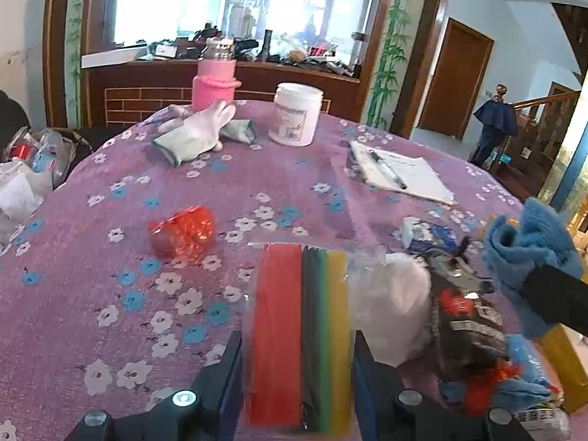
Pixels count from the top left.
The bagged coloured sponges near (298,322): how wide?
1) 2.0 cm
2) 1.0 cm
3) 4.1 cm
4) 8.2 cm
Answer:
3
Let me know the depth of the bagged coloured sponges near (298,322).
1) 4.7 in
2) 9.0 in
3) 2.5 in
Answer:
1
